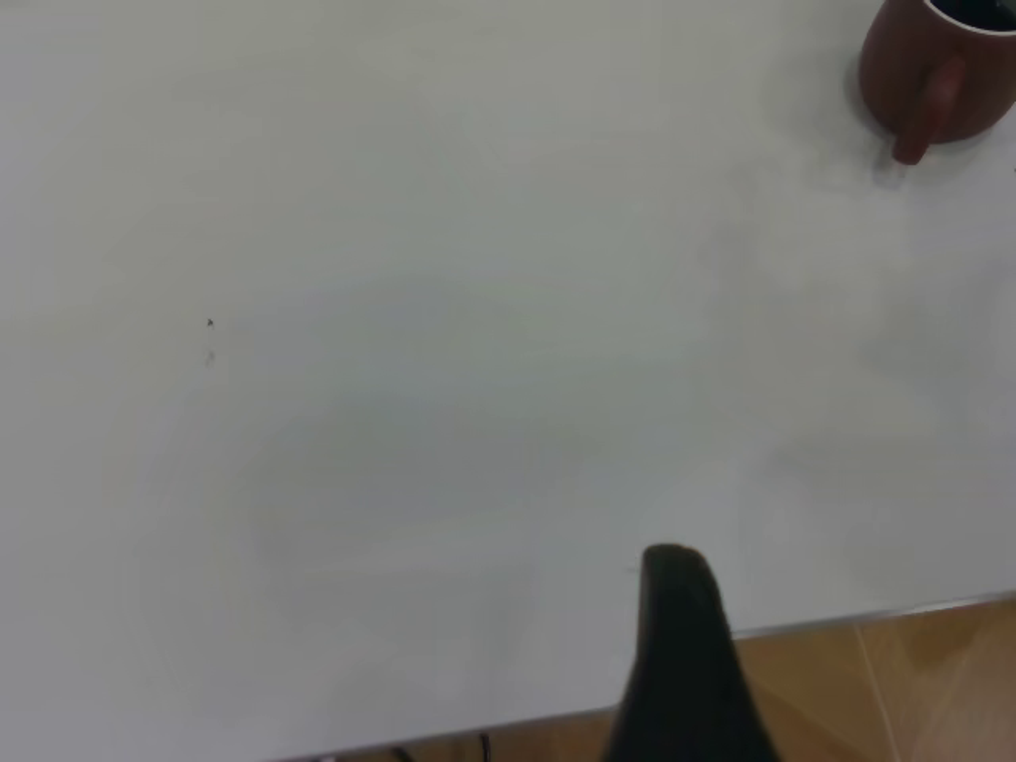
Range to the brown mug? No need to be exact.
53cm

